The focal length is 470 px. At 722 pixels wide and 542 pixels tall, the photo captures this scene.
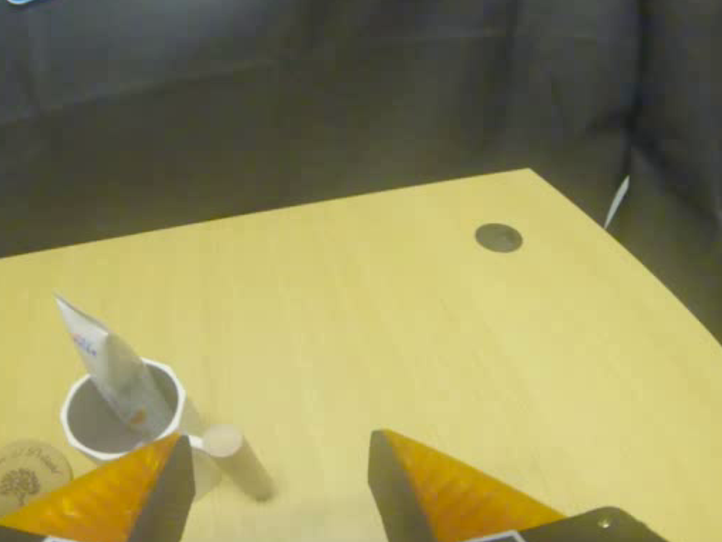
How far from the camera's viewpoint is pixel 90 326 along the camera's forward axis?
7.64 inches

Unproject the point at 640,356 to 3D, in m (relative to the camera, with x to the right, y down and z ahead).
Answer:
(0.249, 0.087, 0.340)

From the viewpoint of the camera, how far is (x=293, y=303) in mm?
410

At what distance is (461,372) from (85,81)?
0.530 m

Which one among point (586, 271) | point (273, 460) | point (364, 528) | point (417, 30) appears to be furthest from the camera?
point (417, 30)

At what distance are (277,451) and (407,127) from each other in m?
0.472

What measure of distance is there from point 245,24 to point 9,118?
0.330 meters

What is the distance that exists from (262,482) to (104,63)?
51.1 centimetres

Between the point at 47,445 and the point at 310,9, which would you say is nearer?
the point at 47,445

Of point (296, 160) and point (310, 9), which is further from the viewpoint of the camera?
point (296, 160)

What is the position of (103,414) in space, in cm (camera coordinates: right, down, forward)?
(-15.5, 10.5, 23.7)

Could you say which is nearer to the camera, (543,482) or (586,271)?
(543,482)

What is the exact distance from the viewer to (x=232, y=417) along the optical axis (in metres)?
0.311

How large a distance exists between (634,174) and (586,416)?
0.505m

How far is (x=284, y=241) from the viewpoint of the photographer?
48.8cm

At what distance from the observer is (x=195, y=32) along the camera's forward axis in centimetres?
42.4

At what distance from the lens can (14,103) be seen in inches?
15.95

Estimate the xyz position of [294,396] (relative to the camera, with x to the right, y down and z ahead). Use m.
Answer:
(-0.047, 0.108, 0.330)

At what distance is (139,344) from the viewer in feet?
1.198

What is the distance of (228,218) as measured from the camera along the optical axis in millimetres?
530

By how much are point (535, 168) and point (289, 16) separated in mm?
446

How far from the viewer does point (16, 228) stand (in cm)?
50.2

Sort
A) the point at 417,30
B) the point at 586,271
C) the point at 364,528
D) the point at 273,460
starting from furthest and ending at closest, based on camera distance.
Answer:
the point at 417,30, the point at 586,271, the point at 273,460, the point at 364,528
